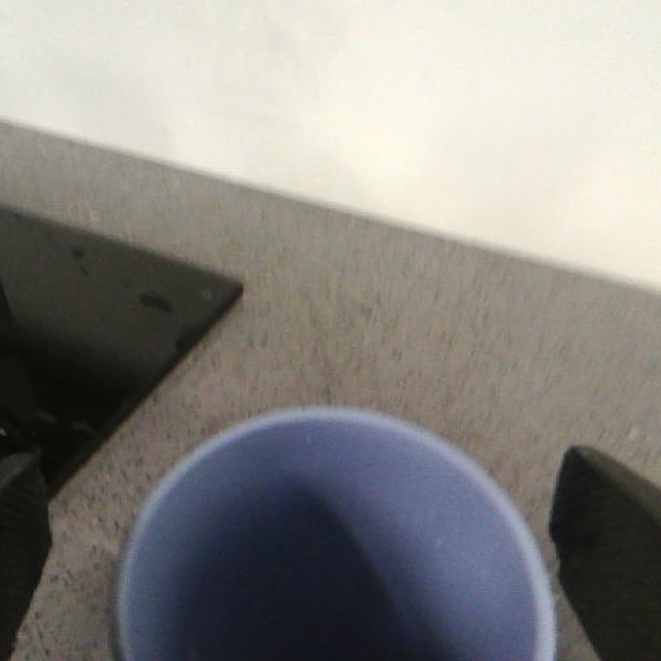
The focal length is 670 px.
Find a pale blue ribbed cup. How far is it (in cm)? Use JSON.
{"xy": [320, 533], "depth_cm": 17.5}
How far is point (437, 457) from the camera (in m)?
0.157
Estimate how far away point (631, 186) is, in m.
0.359
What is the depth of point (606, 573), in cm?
9.9
